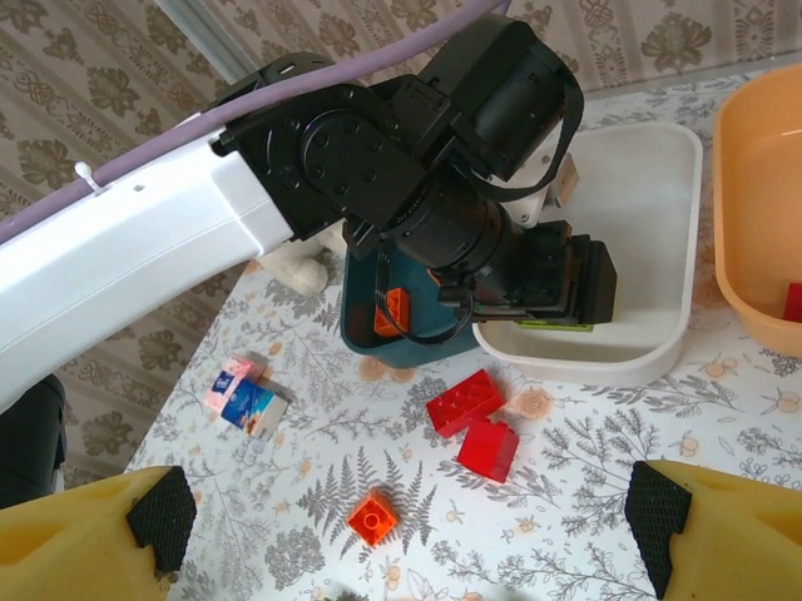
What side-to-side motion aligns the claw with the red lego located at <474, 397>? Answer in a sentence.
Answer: The side-to-side move that centers the gripper on the red lego located at <474, 397> is 6.2 centimeters to the right.
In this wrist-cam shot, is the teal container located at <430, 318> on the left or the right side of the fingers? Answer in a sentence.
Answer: Relative to the gripper, the teal container is on the right.
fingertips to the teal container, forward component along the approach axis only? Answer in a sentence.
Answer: To be level with the teal container, the gripper must still advance 40.2 centimeters.
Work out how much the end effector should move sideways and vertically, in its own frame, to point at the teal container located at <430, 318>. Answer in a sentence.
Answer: To line the gripper up with the teal container located at <430, 318> in its own frame, it should move 3.0 centimeters to the right and 17.1 centimeters down.
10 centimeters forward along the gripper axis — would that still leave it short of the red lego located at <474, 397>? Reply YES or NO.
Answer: YES
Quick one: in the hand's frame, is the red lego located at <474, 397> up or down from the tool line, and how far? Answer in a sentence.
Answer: The up/down offset of the red lego located at <474, 397> from the tool axis, in the gripper frame, is 18.7 centimeters down.
